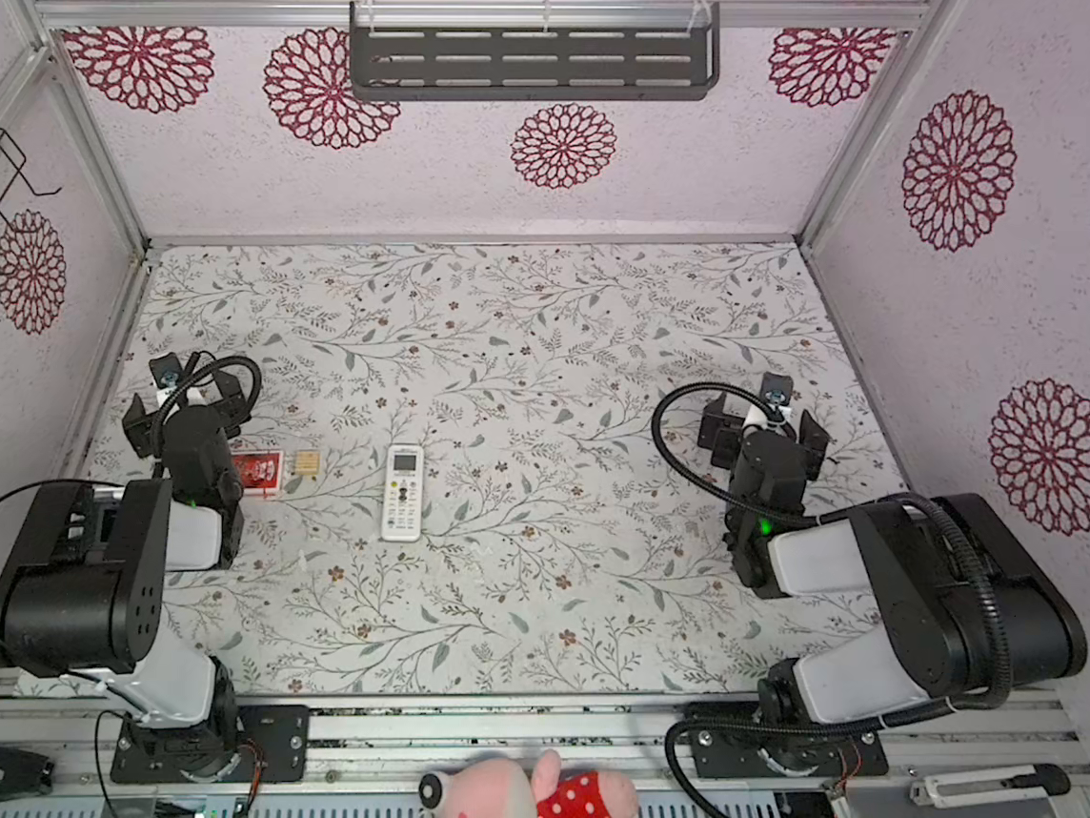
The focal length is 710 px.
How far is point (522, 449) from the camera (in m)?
0.982
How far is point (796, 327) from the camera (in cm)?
112.5
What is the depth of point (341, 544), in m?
0.899
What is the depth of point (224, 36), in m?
0.991
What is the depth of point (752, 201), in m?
1.232
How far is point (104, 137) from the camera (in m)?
1.103
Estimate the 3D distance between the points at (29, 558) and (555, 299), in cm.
83.7
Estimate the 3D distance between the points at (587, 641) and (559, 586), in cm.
6.7
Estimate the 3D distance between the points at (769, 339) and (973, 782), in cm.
57.9
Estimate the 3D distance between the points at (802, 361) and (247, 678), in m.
0.883
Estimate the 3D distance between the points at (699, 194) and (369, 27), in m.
0.635
